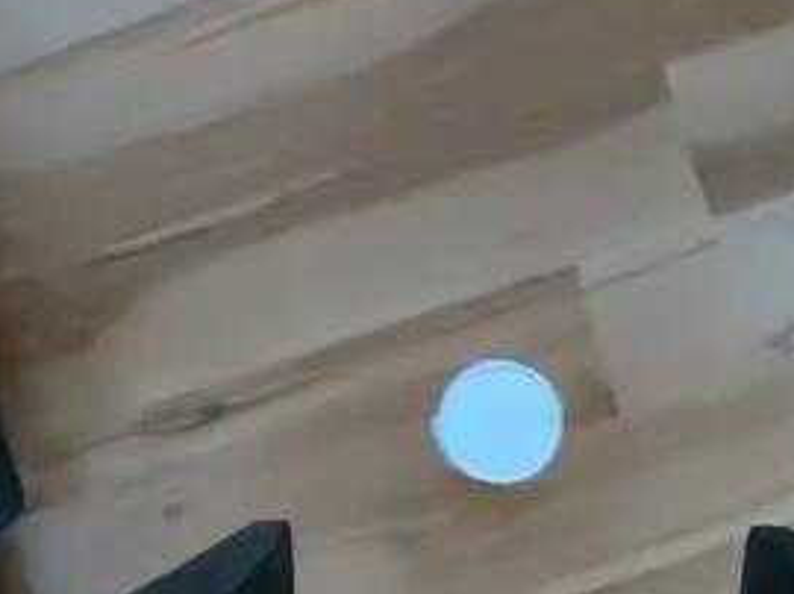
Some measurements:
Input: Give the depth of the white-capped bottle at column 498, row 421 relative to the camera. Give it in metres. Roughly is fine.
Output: approximately 0.20 meters
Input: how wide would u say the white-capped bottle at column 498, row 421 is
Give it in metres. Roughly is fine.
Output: approximately 0.03 meters
